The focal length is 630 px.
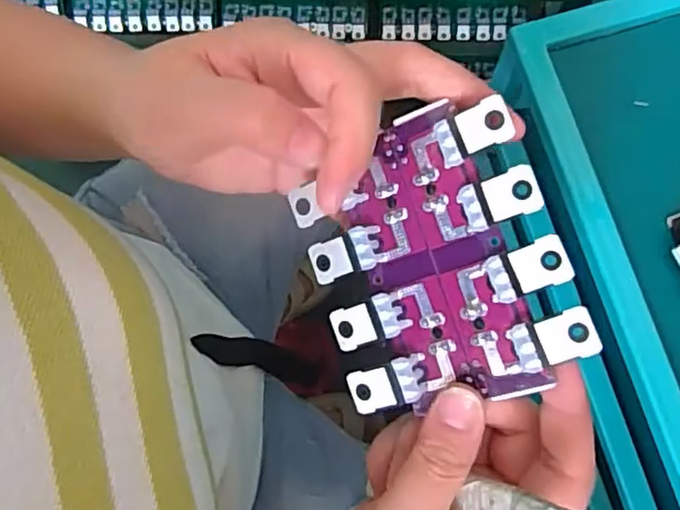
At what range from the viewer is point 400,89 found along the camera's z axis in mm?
236

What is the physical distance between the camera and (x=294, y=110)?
0.20 m

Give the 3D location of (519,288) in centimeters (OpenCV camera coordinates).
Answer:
(6.0, 1.1, 21.0)

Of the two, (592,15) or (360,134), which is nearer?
(360,134)

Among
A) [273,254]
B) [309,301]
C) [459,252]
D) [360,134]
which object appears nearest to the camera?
[360,134]

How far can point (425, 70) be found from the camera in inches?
9.03

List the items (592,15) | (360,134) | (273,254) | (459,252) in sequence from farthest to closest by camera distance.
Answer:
(273,254) > (592,15) > (459,252) > (360,134)

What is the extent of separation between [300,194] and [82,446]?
0.12 m

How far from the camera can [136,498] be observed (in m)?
0.24

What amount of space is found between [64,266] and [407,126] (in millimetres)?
140

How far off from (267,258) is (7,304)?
1.205 feet

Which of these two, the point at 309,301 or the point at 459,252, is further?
the point at 309,301

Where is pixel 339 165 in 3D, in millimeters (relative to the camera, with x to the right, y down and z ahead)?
(0, -29, 202)

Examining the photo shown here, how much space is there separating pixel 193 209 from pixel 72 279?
33.6 centimetres

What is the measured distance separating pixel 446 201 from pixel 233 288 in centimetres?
39.0

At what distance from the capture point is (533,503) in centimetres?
20.4

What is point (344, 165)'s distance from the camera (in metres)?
0.20

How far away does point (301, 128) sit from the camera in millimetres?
207

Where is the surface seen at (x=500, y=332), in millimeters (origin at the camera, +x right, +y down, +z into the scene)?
(56, 27, 221)

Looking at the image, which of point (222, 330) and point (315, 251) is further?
point (222, 330)

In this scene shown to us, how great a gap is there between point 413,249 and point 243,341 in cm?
26.9

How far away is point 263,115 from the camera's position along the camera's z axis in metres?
0.20

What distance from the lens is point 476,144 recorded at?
0.21 m
